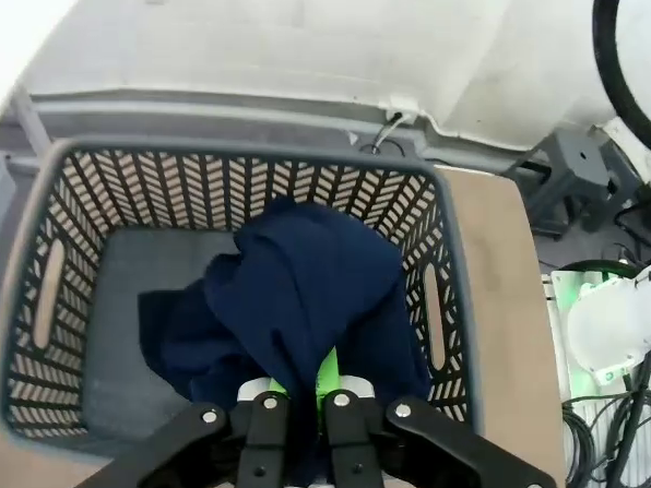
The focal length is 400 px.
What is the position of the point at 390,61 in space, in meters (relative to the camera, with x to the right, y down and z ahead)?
(0.246, -0.697, 1.398)

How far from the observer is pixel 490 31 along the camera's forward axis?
1.219m

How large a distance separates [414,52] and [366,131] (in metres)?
0.416

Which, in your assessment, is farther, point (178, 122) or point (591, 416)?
point (178, 122)

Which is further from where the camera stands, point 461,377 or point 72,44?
point 72,44

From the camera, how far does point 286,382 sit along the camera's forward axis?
0.120 metres

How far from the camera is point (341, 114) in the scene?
1634 millimetres

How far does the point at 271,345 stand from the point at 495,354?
0.324 m

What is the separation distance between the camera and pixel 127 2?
1092 millimetres

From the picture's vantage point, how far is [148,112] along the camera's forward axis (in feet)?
4.974

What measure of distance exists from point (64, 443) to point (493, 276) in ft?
1.390

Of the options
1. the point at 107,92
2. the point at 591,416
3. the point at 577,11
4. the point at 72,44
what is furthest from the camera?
the point at 107,92

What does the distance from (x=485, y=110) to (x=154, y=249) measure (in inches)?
59.59

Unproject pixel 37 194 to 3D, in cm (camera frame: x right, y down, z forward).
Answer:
(-20.0, -3.4, 22.4)

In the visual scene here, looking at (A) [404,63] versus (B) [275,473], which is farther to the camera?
(A) [404,63]

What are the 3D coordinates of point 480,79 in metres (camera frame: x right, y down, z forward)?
(0.592, -0.635, 1.361)

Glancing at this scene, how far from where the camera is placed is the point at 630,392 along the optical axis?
52.4 cm

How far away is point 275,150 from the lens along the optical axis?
27.9cm

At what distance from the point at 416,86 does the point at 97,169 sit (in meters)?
1.466

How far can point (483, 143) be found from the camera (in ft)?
5.400

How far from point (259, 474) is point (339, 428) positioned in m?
0.025

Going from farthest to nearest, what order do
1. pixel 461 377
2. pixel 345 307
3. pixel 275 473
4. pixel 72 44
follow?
pixel 72 44 → pixel 461 377 → pixel 345 307 → pixel 275 473

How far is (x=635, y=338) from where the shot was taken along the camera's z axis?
0.437 meters
